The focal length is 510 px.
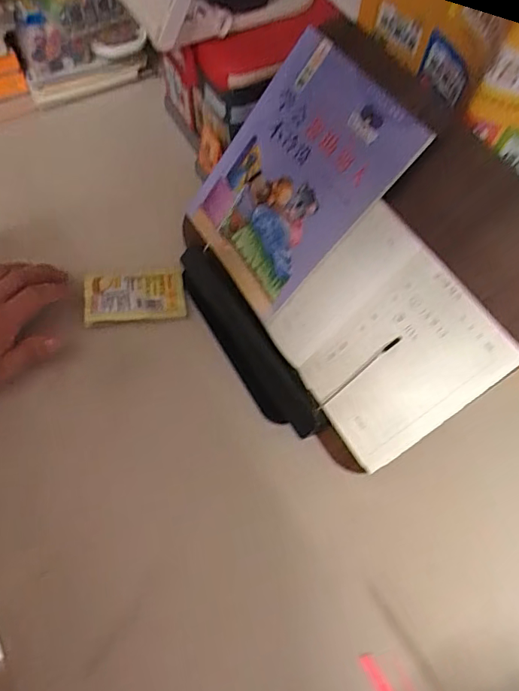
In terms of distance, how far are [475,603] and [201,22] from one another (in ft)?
1.679

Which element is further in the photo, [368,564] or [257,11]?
[257,11]

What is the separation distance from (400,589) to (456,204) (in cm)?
28.3

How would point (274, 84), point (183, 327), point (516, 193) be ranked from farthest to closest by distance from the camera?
point (183, 327), point (274, 84), point (516, 193)

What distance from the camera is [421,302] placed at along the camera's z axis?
36.0 cm

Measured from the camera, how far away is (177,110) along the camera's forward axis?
0.592m

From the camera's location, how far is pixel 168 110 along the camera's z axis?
0.612m

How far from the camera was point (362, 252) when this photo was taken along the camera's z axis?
379 millimetres

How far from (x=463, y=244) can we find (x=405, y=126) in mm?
93

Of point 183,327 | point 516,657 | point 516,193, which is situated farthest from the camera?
point 183,327

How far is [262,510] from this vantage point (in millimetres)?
403

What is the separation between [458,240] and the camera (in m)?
0.346

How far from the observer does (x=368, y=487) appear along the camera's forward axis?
1.312 ft

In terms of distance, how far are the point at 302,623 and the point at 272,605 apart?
0.081 ft

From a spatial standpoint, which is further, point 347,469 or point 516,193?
point 347,469

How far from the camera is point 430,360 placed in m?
0.359

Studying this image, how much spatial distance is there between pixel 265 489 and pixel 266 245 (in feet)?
0.669

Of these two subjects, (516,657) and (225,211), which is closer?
(516,657)

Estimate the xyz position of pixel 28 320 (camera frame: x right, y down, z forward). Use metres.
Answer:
(-0.197, -0.021, 0.433)

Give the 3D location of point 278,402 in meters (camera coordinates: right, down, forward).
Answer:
(0.016, 0.048, 0.434)

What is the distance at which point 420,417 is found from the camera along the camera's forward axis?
0.363 metres

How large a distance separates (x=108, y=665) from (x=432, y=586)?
23.9cm

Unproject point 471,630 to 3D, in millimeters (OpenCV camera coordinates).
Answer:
(155, 210, 373)
